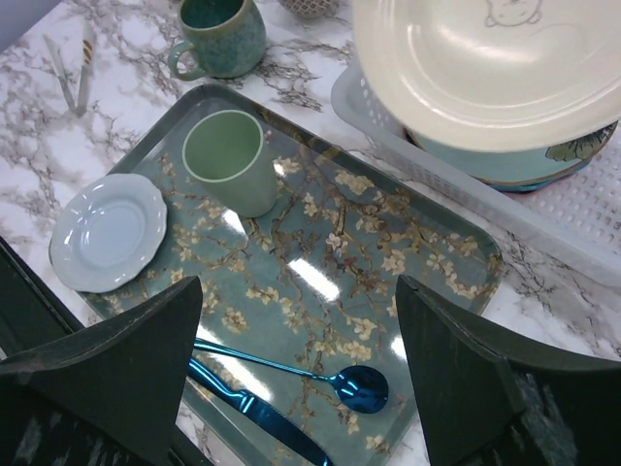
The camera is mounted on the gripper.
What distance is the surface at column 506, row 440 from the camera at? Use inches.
Approximately 2.6 inches.
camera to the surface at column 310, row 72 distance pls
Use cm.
Close to 51.2 centimeters.
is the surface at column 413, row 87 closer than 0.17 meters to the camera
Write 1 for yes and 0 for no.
0
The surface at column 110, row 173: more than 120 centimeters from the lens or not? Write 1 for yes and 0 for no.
0
